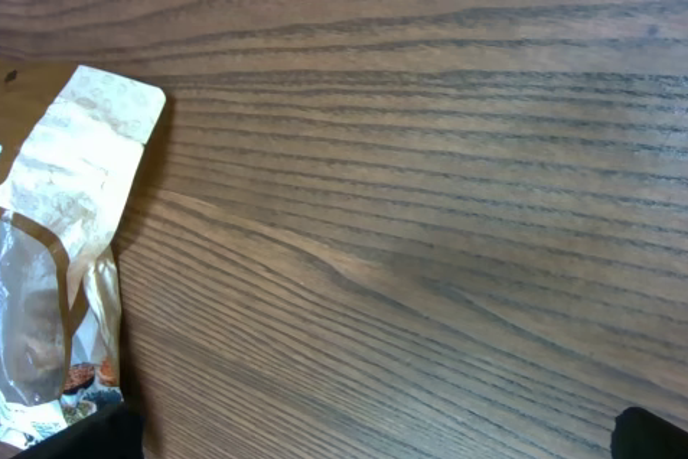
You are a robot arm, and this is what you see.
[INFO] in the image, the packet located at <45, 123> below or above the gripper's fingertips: above
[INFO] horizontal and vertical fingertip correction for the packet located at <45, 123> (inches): 6.0 to the left / 1.6 up
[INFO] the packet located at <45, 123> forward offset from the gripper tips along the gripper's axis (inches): 5.4
